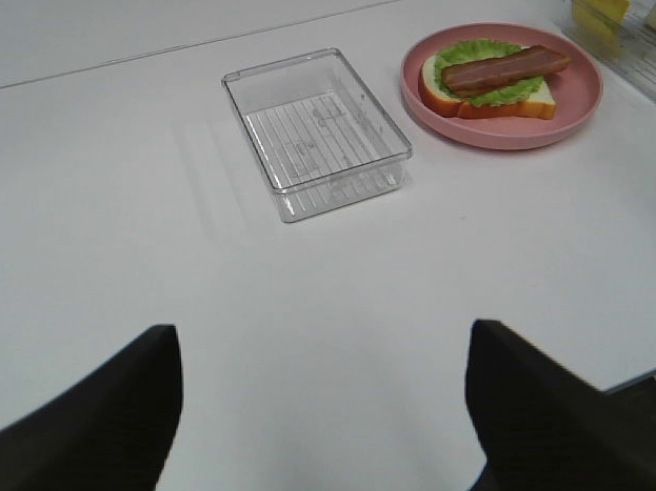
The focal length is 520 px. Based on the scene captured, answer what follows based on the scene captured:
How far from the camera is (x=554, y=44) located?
59.3cm

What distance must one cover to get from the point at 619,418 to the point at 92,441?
0.078 meters

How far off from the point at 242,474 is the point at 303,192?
22.7cm

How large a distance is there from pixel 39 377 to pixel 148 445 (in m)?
0.341

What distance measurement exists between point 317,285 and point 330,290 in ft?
0.038

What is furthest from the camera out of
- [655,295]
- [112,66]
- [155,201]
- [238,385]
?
[112,66]

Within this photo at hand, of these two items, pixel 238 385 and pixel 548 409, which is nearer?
pixel 548 409

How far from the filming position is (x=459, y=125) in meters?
0.513

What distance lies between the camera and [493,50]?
0.586 meters

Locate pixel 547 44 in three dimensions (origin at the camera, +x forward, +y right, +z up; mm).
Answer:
(598, 253, 232)

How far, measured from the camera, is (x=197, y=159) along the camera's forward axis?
1.749 feet

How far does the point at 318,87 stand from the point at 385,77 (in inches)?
3.39

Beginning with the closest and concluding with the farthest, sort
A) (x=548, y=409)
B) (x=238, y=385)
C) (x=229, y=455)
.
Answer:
(x=548, y=409), (x=229, y=455), (x=238, y=385)

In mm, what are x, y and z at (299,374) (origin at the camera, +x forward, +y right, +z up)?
(382, -21, -94)

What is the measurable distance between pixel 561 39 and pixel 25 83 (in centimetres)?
63.6

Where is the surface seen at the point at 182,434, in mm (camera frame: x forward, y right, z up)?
(358, -98, -127)

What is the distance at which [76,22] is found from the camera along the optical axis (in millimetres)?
720

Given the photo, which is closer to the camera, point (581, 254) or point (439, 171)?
point (581, 254)

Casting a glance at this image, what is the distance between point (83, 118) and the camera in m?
0.582

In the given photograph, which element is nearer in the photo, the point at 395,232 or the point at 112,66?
the point at 395,232

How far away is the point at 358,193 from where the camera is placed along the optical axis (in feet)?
1.581

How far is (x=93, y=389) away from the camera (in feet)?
0.290

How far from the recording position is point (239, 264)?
1.465 ft
